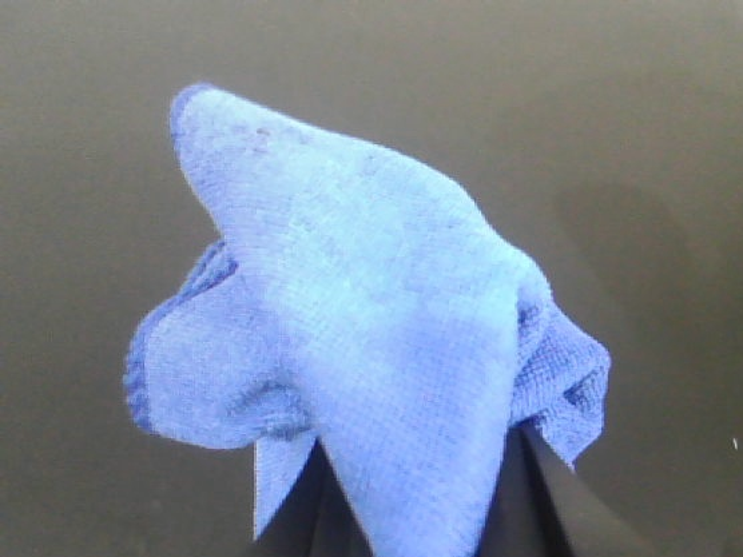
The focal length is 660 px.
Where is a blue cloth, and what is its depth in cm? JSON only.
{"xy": [361, 333], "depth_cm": 10.5}
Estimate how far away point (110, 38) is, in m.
0.498
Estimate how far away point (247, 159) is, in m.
0.118
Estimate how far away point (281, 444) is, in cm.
12.8
